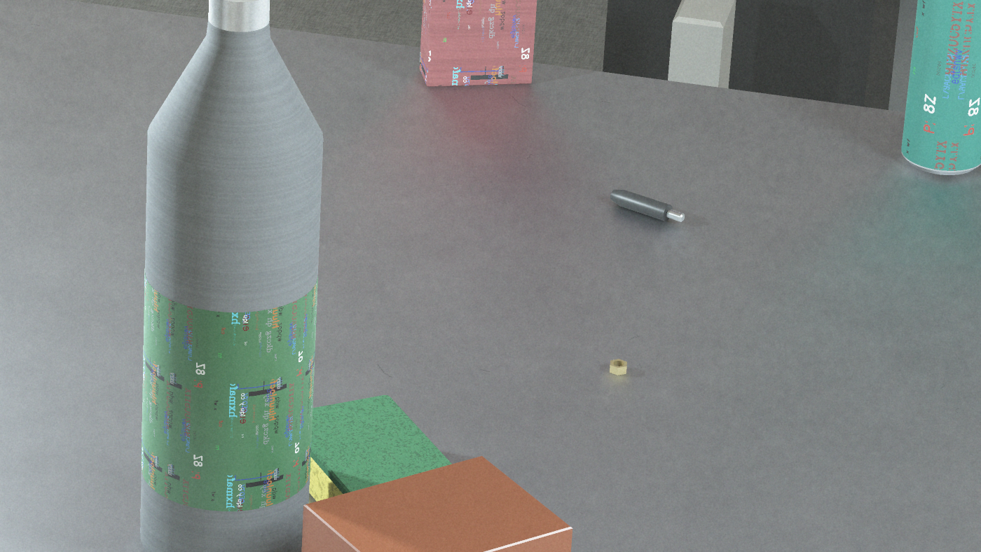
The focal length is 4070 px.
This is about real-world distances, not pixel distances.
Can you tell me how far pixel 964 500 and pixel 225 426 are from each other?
42.5cm

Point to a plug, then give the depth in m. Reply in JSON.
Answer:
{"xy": [645, 205], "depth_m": 2.507}

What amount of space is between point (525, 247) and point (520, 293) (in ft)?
0.20

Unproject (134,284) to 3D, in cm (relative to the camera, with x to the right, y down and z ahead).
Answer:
(-21.0, 0.5, 239.3)

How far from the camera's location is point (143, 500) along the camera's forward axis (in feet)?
6.95

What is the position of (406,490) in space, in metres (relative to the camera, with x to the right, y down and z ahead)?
(-0.042, 0.108, 2.054)

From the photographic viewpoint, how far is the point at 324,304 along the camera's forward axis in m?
2.38

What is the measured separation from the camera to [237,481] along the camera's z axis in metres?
2.08

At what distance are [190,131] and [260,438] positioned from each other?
0.17 m

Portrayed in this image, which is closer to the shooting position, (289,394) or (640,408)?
(289,394)

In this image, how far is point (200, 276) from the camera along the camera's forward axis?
2.03 metres

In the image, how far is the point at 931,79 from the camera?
2.56 meters

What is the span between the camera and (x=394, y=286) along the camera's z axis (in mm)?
2408

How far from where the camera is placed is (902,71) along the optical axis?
475.9 centimetres

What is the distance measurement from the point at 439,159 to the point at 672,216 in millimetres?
164

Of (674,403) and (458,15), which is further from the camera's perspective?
(458,15)

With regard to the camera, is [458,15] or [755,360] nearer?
[755,360]

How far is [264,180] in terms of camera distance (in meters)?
2.00
